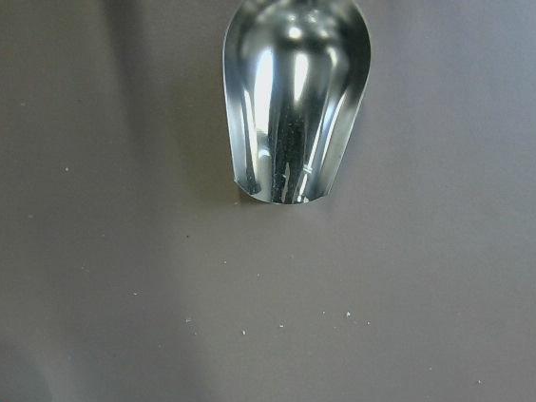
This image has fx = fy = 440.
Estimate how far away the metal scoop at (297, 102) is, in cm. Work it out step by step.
Real size ≈ 9.6 cm
Endpoints: (224, 102), (360, 102)
Apparent size = 360 - 224 = 136 px
Depth = focal length × real size / apparent size = 440 × 9.6 / 136 = 31.1 cm
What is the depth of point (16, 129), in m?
0.31
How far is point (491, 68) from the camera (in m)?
0.34
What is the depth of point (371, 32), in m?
0.33
